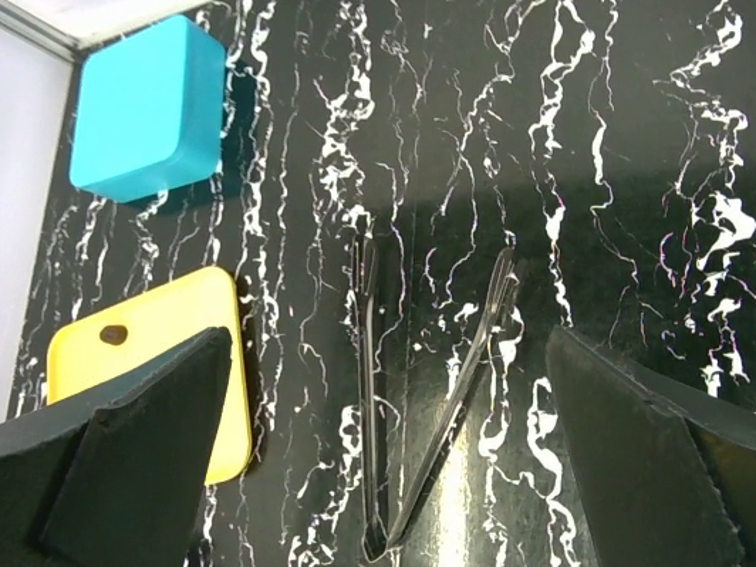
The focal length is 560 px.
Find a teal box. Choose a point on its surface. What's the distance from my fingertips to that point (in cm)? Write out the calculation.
Where the fingertips would meet: pixel (386, 341), depth ≈ 14.9 cm
Teal box: pixel (149, 117), depth ≈ 62.4 cm
Forward = object depth - fingertip depth = 62.4 - 14.9 = 47.5 cm
Right of the fingertips ≈ -27.3 cm
Down from the fingertips ≈ -19.1 cm
Total distance = √(forward² + right² + down²) = √(47.5² + (-27.3)² + (-19.1)²) = 58.0 cm
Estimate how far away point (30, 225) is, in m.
0.81
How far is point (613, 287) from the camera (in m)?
0.42
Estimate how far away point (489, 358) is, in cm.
45.5
